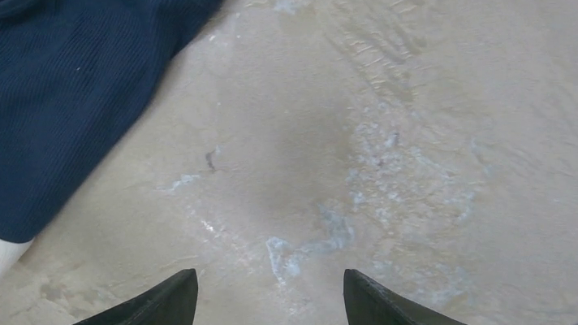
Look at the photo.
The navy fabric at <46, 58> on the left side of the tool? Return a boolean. True
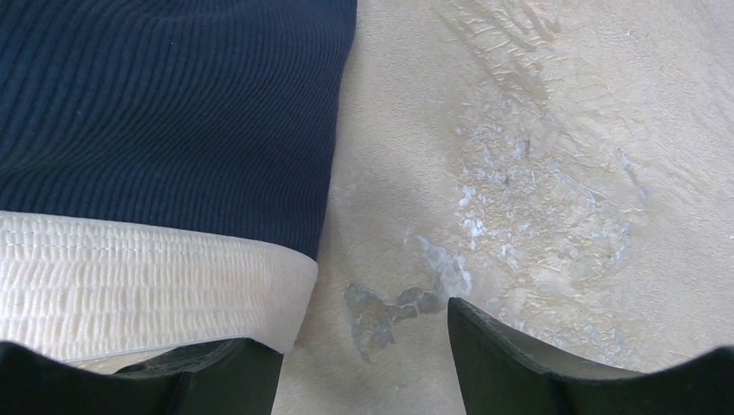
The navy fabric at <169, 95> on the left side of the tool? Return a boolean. True
